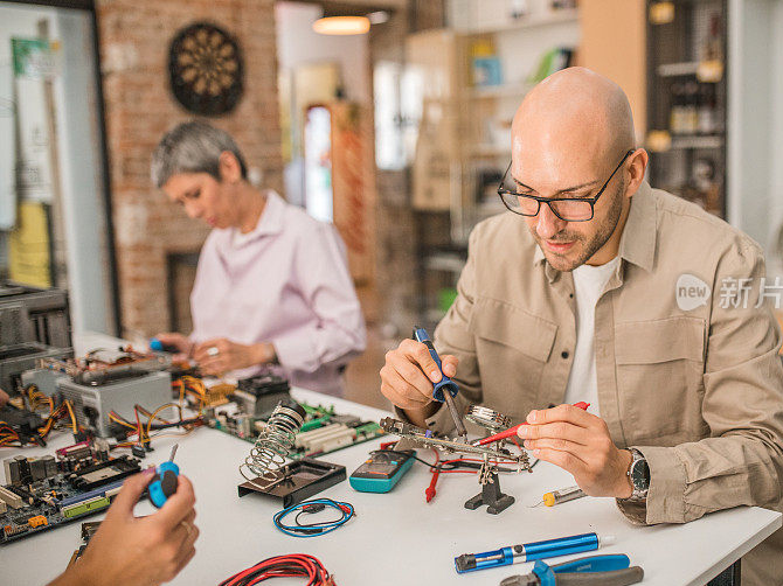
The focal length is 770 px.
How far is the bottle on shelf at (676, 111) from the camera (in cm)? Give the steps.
Endpoints: (678, 82), (676, 134)
Physical size ≈ 34.4 cm
Apparent size = √((678 − 676)² + (134 − 82)²) = 52 px
Depth = focal length × physical size / apparent size = 770 × 34.4 / 52 = 509.4 cm
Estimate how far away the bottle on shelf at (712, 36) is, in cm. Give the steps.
Endpoints: (713, 12), (713, 60)
Physical size ≈ 30.6 cm
Apparent size = 60 − 12 = 48 px
Depth = focal length × physical size / apparent size = 770 × 30.6 / 48 = 490.9 cm
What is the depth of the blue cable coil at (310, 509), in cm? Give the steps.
Endpoints: (276, 528), (354, 507)
Physical size ≈ 13.9 cm
Apparent size = √((354 − 276)² + (528 − 507)²) = 81 px
Depth = focal length × physical size / apparent size = 770 × 13.9 / 81 = 132.1 cm
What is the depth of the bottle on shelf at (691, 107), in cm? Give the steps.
Endpoints: (692, 81), (690, 134)
Physical size ≈ 33.9 cm
Apparent size = √((692 − 690)² + (134 − 81)²) = 53 px
Depth = focal length × physical size / apparent size = 770 × 33.9 / 53 = 492.5 cm
